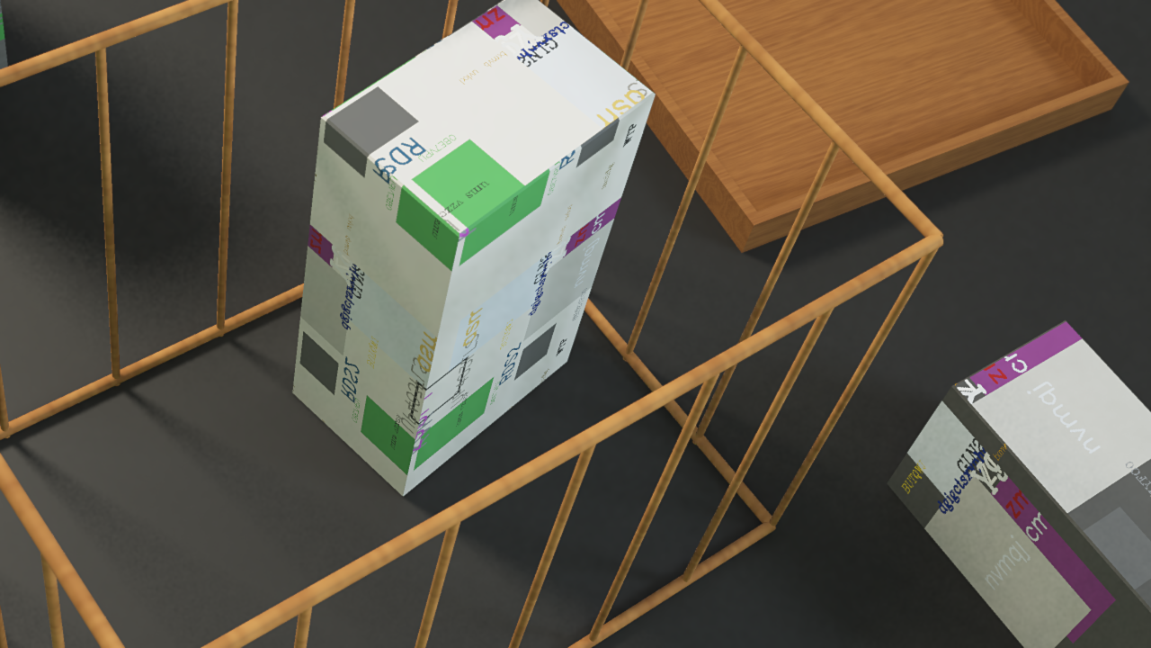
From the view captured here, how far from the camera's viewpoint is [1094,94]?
836 millimetres

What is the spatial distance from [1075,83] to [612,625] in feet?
1.284

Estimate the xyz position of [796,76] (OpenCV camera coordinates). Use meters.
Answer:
(0.104, -0.117, 0.828)

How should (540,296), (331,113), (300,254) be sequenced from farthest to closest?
1. (300,254)
2. (540,296)
3. (331,113)

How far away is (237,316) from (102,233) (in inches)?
2.72

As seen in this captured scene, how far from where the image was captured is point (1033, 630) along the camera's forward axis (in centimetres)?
66.9

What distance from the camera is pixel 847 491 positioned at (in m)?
0.705

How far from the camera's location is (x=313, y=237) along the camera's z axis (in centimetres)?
59.9

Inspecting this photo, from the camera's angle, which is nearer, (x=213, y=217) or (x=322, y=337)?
(x=322, y=337)

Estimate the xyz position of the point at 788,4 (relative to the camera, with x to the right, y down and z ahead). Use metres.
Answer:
(0.104, -0.156, 0.856)

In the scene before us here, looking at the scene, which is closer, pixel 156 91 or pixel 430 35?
pixel 156 91

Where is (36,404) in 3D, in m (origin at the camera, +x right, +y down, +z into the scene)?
(-0.203, 0.030, 0.659)

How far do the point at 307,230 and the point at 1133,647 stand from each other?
14.23 inches

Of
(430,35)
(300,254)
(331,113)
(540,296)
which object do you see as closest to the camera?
(331,113)

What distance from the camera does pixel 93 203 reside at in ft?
2.349

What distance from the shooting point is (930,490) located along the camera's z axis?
687 millimetres

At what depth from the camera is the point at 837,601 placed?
2.215 ft

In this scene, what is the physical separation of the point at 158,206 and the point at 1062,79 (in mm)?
440

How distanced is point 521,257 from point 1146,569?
24.7cm

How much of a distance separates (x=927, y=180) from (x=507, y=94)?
0.994 ft

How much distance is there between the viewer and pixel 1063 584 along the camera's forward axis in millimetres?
643

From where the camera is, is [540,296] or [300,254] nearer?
[540,296]

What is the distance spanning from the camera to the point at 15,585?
617mm
